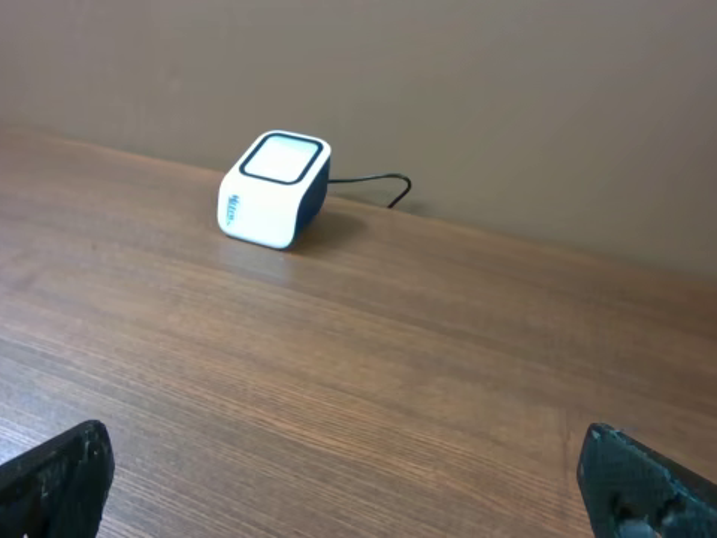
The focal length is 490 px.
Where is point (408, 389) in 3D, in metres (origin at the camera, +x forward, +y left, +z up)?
(0.350, -0.036, -0.086)

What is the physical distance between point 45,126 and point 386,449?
29.50 inches

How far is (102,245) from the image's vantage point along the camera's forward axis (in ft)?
1.541

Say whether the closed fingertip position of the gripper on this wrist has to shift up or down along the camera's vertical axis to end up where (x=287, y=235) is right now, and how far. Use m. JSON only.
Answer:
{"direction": "up", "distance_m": 0.069}

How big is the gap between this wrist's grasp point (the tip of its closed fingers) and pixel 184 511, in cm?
20.3

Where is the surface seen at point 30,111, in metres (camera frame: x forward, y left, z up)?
(0.736, 0.512, 0.246)

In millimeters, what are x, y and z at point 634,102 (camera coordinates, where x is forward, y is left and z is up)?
(508, -287, 174)

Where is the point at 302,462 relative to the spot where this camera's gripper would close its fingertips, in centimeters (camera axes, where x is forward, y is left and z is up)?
(19.2, 3.1, -8.0)

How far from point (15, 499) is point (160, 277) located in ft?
1.284

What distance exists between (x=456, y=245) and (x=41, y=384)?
0.420 meters

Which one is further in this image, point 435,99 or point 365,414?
point 435,99

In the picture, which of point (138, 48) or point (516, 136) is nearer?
point (516, 136)

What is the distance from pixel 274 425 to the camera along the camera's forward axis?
1.008 feet

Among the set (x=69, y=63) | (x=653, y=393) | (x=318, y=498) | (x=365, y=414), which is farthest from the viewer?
(x=69, y=63)

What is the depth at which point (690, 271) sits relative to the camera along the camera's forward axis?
571 millimetres

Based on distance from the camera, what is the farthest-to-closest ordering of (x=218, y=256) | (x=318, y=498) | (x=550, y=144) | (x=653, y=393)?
(x=550, y=144)
(x=218, y=256)
(x=653, y=393)
(x=318, y=498)

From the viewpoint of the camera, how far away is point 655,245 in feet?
1.867

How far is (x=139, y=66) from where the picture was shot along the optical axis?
2.132ft

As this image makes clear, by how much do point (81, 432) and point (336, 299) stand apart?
1.164 feet

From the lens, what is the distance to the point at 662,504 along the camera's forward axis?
7.2cm

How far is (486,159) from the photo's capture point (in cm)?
57.8

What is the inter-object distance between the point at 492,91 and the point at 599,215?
19.2cm

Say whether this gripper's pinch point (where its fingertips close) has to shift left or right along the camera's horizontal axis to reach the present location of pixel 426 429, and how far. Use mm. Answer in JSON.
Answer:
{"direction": "right", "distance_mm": 47}

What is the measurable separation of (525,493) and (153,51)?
0.662m

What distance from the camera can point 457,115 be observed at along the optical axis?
0.564 meters

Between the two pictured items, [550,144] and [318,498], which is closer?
[318,498]

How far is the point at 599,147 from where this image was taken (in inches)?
21.14
